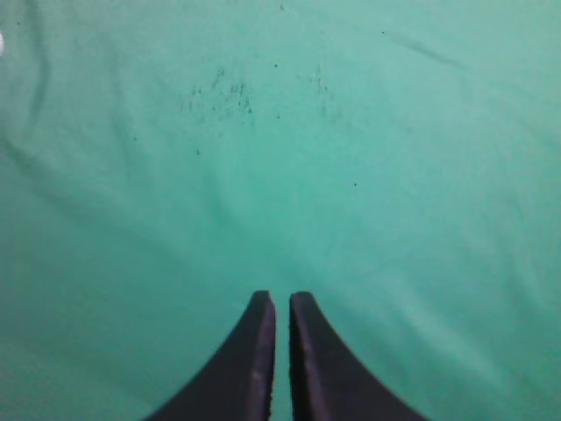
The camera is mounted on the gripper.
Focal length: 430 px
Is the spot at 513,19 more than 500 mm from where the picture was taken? no
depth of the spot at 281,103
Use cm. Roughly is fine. Roughly 33 cm from the viewpoint.
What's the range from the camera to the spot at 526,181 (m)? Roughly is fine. Close to 0.33 m.
